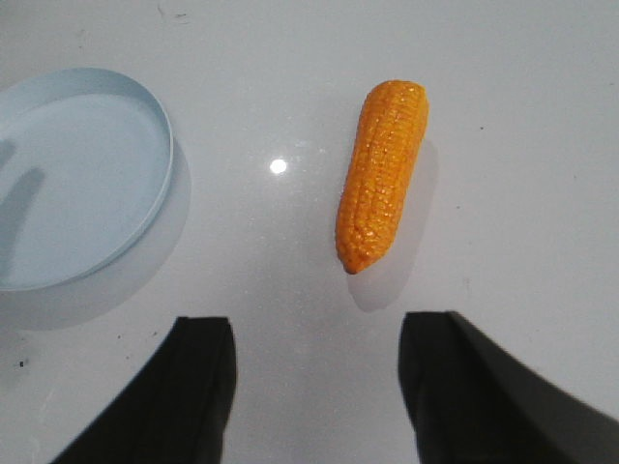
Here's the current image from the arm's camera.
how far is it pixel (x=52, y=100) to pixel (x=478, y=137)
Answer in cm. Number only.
34.4
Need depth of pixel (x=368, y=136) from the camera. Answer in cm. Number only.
30.4
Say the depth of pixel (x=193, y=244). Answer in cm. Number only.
33.1
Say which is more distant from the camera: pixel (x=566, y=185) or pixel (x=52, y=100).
pixel (x=52, y=100)
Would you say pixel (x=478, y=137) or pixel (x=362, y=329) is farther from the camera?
pixel (x=478, y=137)
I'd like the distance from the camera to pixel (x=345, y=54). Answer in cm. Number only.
38.8
